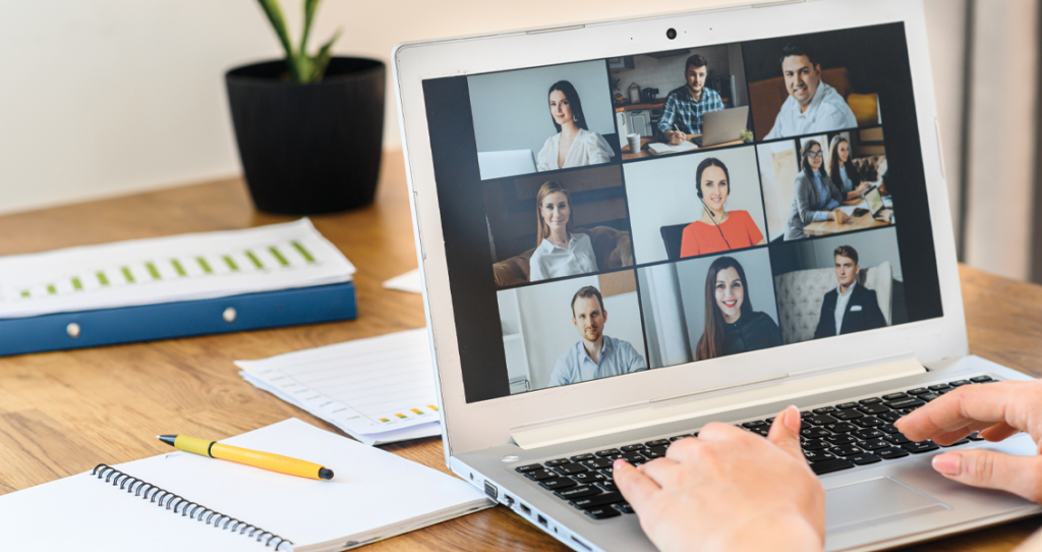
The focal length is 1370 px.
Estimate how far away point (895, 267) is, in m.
0.939
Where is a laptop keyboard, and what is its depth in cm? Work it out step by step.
Location: (819, 447)
Edges: (519, 472), (994, 380)
Span in the image = √((994 − 519)² + (472 − 380)²) = 484 px
Physical span ≈ 28.9 cm
Distance = focal length × physical span ÷ span in the image = 1370 × 28.9 ÷ 484 = 81.8 cm
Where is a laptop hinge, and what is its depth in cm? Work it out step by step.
Location: (710, 406)
Edges: (514, 440), (920, 366)
Span in the image = √((920 − 514)² + (440 − 366)²) = 413 px
Physical span ≈ 26.8 cm
Distance = focal length × physical span ÷ span in the image = 1370 × 26.8 ÷ 413 = 88.9 cm
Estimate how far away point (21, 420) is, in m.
0.974
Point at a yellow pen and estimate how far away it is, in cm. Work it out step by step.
Location: (246, 456)
Edges: (157, 435), (332, 475)
Span in the image = √((332 − 157)² + (475 − 435)²) = 180 px
Physical span ≈ 11.3 cm
Distance = focal length × physical span ÷ span in the image = 1370 × 11.3 ÷ 180 = 86.0 cm
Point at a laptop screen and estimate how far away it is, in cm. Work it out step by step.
Location: (678, 207)
Edges: (448, 244), (919, 165)
Span in the image = √((919 − 448)² + (244 − 165)²) = 478 px
Physical span ≈ 31.3 cm
Distance = focal length × physical span ÷ span in the image = 1370 × 31.3 ÷ 478 = 89.7 cm
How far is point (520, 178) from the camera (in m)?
0.868
